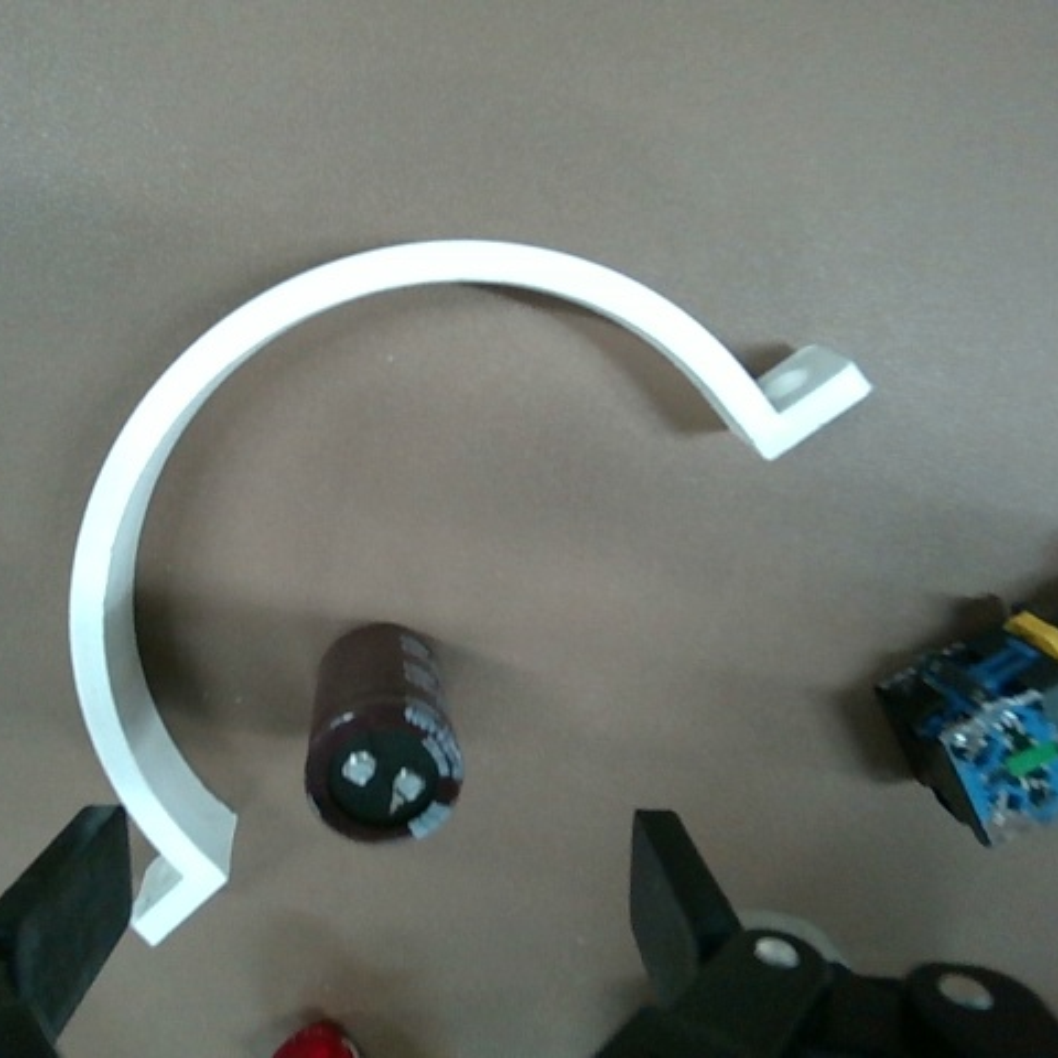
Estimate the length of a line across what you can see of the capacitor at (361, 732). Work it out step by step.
Actual span ~ 2.7 cm
Endpoints: (309, 732), (455, 732)
Span in the image = 455 - 309 = 146 px
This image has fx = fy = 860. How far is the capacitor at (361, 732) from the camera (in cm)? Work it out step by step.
Distance = focal length * actual span / span in the image = 860 * 2.7 / 146 = 15.9 cm
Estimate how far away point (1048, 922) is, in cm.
23.7
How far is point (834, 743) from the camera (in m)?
0.217
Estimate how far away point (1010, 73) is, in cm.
18.0
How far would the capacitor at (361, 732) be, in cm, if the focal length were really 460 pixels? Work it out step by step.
Distance = focal length * actual span / span in the image = 460 * 2.7 / 146 = 8.5 cm
